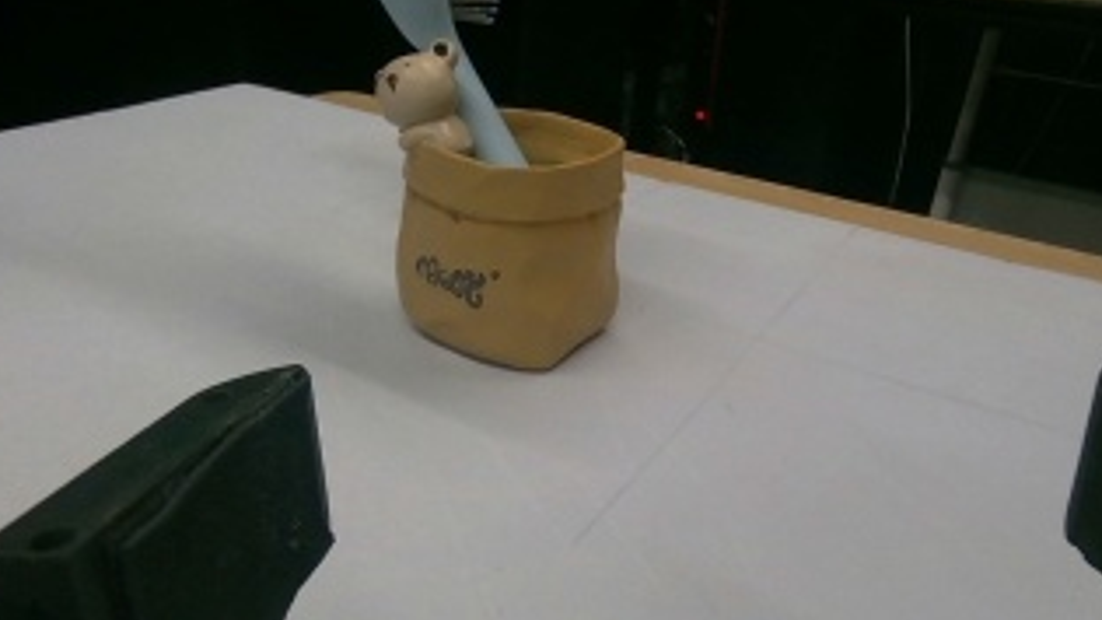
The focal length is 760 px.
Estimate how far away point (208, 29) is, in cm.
126.9
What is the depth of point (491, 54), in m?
1.480
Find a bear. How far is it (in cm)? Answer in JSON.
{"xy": [414, 82], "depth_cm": 24.5}
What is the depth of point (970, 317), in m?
0.332
